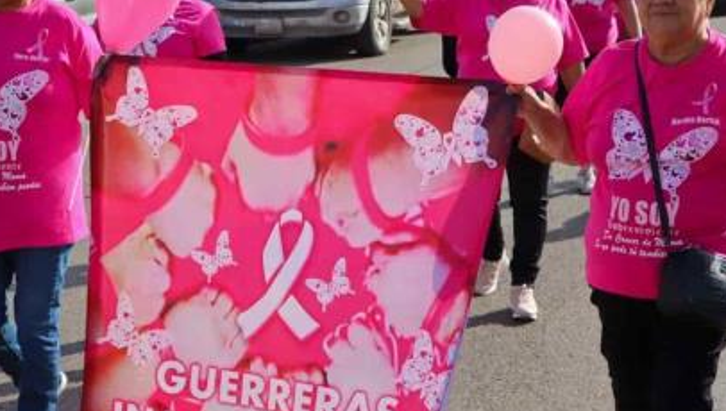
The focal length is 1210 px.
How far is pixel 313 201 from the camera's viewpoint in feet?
10.7

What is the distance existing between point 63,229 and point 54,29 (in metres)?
0.63

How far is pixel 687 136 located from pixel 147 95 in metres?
1.47

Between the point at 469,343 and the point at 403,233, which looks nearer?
the point at 403,233

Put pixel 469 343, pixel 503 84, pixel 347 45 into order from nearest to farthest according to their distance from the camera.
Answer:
pixel 503 84 → pixel 469 343 → pixel 347 45

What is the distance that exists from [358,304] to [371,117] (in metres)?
0.50

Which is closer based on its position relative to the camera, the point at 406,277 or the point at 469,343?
the point at 406,277

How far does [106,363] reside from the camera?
3.48 metres

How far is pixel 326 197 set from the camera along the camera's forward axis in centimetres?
326

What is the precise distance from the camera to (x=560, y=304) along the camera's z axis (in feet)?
19.5

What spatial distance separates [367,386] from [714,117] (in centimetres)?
114

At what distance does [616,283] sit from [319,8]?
11492 millimetres

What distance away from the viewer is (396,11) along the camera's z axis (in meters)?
17.4

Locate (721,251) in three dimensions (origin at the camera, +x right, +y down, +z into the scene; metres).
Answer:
(0.95, 0.12, 3.24)

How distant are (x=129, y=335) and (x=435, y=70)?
1054 cm

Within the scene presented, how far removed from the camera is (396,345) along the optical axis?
3.22m

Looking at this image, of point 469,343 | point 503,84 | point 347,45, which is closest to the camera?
point 503,84

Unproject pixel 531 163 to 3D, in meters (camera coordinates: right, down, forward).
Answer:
(0.76, -0.19, 5.47)

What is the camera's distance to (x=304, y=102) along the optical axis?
10.7ft

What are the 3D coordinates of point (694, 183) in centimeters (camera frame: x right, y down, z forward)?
(86, -6, 318)

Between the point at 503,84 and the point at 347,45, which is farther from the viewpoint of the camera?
the point at 347,45

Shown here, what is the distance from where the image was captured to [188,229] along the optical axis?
3388mm

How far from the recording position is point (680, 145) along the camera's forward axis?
10.4 feet
